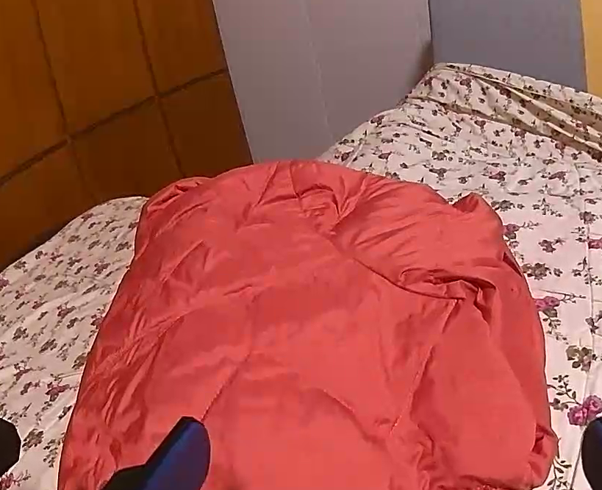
- the point at (578, 148) camera depth (centimeters): 88
- relative depth the point at (70, 88) wrt the point at (506, 156) (centimeters): 42
- true distance the point at (10, 300) to the point at (539, 257) (centimeters): 79
- distance from camera to the point at (10, 300) (centimeters): 66
- estimated depth of the point at (311, 393) (centimeters): 19
